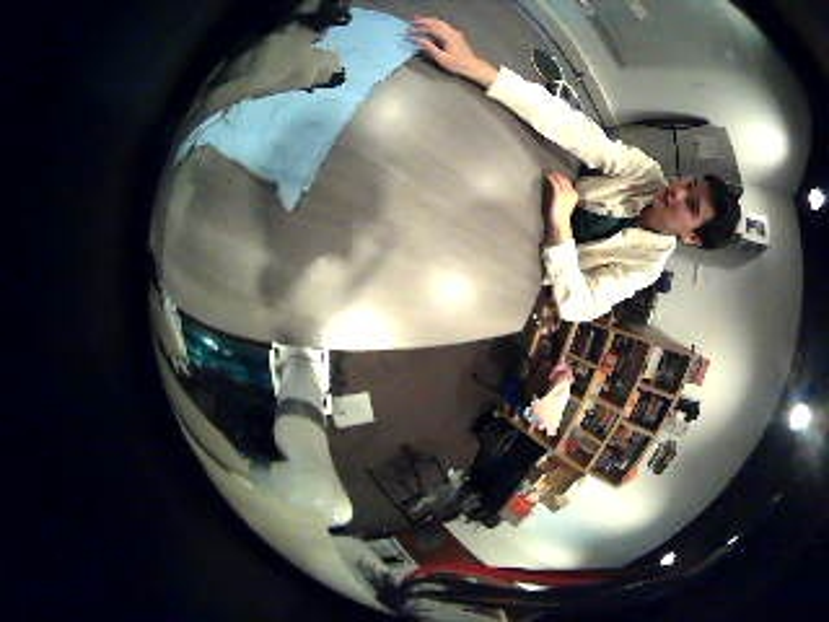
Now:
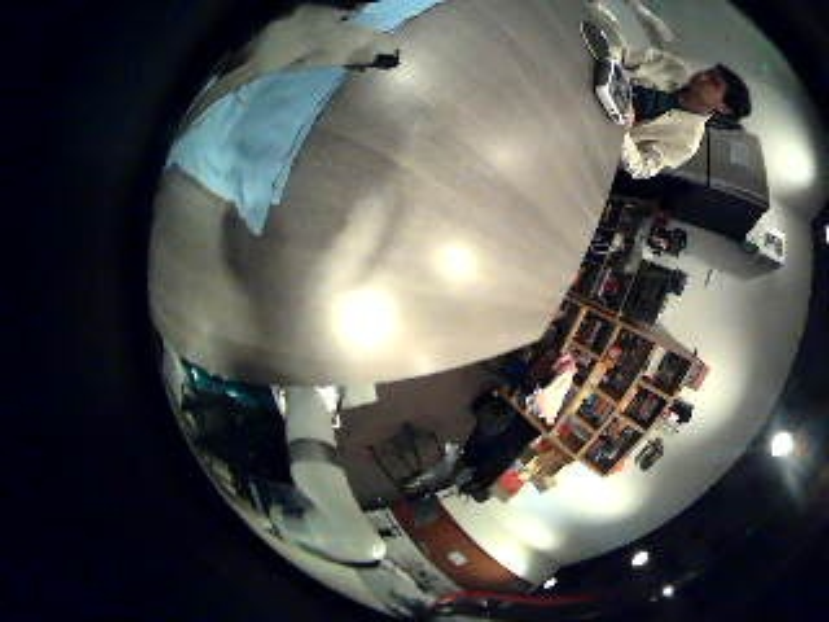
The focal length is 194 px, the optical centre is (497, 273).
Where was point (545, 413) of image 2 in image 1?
[545, 424]
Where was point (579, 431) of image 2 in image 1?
[585, 444]
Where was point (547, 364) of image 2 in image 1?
[543, 375]
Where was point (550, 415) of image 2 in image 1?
[551, 427]
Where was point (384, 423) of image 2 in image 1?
[383, 445]
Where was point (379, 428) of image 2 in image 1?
[378, 451]
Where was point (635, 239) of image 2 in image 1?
hidden
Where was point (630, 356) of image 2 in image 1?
[628, 361]
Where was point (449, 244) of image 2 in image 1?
[432, 234]
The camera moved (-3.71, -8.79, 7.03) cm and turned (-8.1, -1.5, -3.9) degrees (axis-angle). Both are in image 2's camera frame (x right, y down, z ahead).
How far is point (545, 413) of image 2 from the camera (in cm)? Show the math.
Match in image 1: (545, 424)
Lens distortion: too large to triangulate
Estimated depth: about 113.3 cm
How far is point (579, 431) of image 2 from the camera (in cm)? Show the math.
Match in image 1: (585, 444)
Lens distortion: too large to triangulate
Estimated depth: about 169.9 cm
